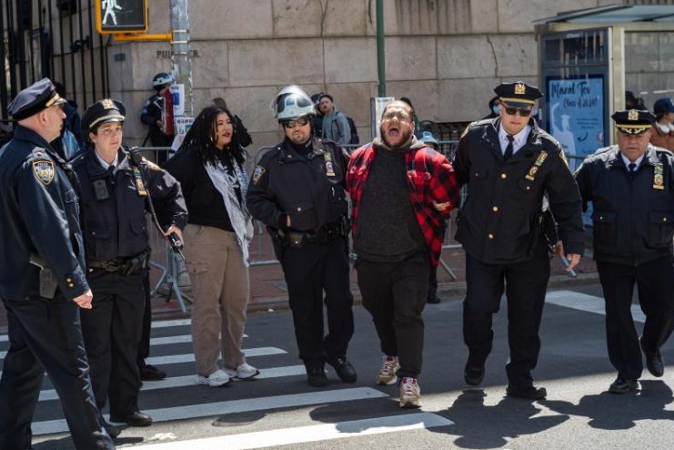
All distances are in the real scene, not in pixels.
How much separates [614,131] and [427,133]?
12.7 feet

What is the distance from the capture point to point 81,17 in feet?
59.3

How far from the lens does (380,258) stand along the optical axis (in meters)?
7.71

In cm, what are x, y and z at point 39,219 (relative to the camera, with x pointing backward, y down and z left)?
(-594, -2, 147)

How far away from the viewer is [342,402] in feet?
25.7

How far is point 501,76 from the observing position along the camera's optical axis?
19708mm

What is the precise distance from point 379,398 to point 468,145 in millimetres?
1747

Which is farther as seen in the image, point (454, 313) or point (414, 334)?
point (454, 313)

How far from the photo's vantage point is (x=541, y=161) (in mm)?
7573

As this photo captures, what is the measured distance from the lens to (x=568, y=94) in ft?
50.1

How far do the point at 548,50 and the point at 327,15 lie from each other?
4.01 metres

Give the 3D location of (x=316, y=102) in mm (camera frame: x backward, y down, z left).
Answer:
(-16651, -1690, 277)

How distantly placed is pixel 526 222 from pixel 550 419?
1.23 metres

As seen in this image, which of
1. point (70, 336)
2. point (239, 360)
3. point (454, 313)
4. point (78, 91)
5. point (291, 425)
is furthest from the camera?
point (78, 91)

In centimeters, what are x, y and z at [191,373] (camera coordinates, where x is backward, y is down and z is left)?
(-891, 110, 108)

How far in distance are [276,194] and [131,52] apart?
31.2 feet

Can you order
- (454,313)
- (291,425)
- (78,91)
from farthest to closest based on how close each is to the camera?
(78,91) > (454,313) > (291,425)

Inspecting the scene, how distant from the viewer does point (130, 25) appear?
1257 centimetres

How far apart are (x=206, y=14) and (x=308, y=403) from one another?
10676mm

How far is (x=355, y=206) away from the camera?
309 inches

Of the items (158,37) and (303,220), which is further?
(158,37)

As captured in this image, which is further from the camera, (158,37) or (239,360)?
(158,37)

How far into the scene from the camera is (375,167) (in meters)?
7.75
